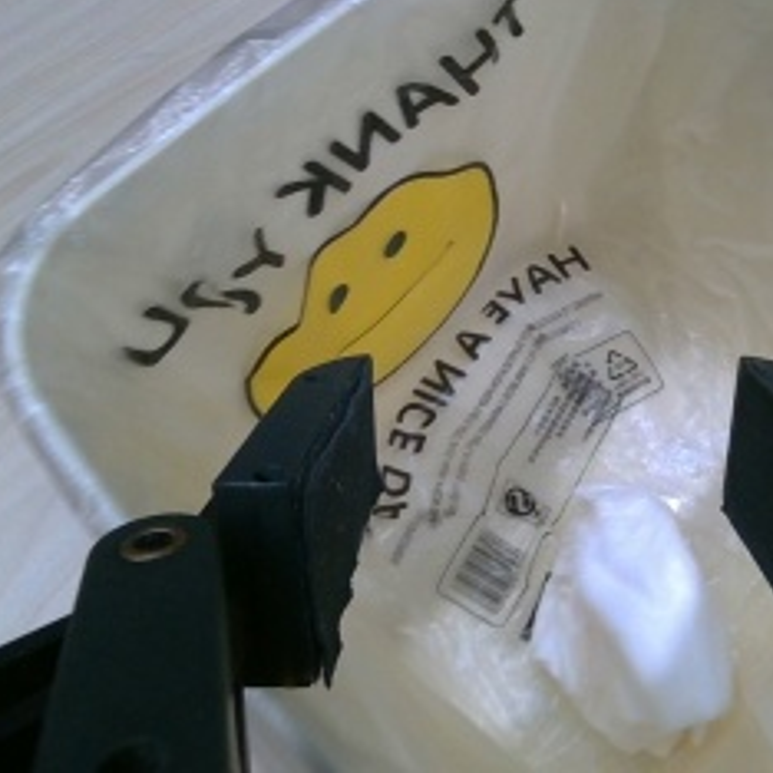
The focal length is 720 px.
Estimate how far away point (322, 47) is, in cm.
13.0
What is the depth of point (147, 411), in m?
0.14
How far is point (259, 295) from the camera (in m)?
0.15
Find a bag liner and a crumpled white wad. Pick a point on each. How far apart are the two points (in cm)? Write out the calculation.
Bag liner: at (457, 279), depth ≈ 23.2 cm
Crumpled white wad: at (629, 619), depth ≈ 19.8 cm
Difference in the image plane ≈ 11.0 cm
Depth difference = 23.2 − 19.8 = 3.4 cm
Straight-line distance = √(difference in the image plane² + depth difference²) = √(11.0² + 3.4²) = 11.5 cm
